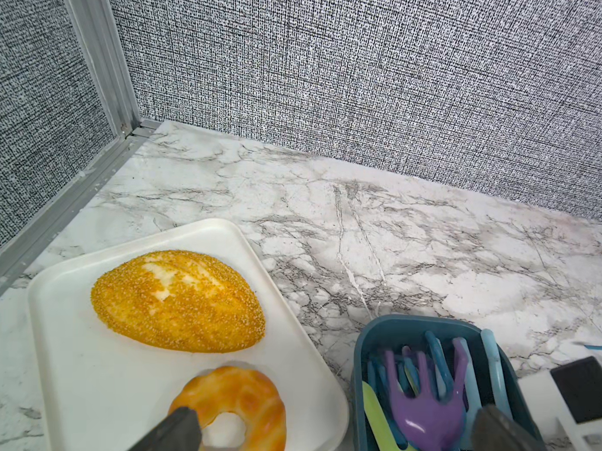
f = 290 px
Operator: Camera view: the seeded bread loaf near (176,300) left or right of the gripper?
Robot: Left
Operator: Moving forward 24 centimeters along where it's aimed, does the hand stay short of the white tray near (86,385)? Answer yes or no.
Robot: No
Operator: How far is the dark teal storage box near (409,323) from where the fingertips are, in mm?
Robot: 220 millimeters
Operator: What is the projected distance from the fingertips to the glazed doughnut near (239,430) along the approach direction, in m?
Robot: 0.103 meters
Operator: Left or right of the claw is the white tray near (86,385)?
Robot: Left
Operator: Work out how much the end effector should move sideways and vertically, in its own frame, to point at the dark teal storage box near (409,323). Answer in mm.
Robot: 81 millimeters to the right, then 105 millimeters down
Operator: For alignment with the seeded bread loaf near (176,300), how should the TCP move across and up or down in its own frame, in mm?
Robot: 142 millimeters to the left, then 68 millimeters down
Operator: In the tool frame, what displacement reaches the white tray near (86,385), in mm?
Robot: 219 millimeters to the left, then 126 millimeters down, then 119 millimeters forward
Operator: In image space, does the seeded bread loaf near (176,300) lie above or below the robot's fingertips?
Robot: Above
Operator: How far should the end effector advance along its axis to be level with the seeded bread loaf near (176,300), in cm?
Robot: 15.9 centimeters
